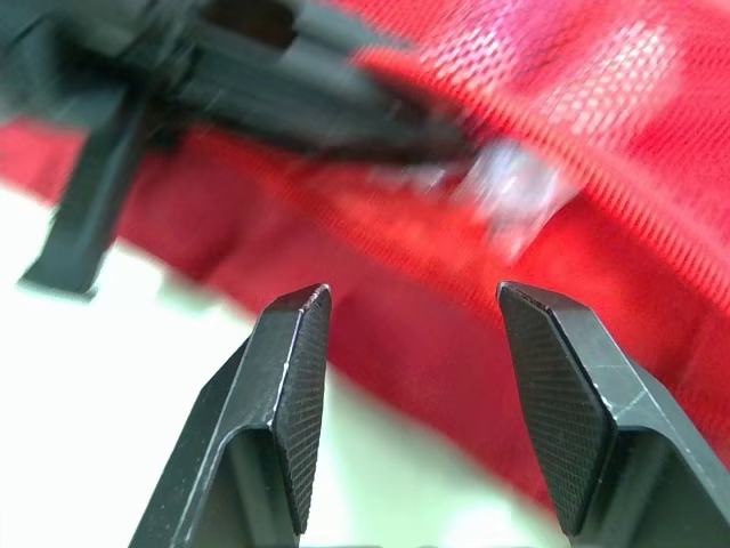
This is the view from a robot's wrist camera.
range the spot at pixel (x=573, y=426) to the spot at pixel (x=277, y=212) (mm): 98
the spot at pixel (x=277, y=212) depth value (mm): 133
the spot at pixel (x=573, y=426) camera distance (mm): 66
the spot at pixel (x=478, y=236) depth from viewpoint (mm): 117
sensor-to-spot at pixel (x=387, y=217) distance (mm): 121
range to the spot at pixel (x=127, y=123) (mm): 99
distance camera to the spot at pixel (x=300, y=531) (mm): 70
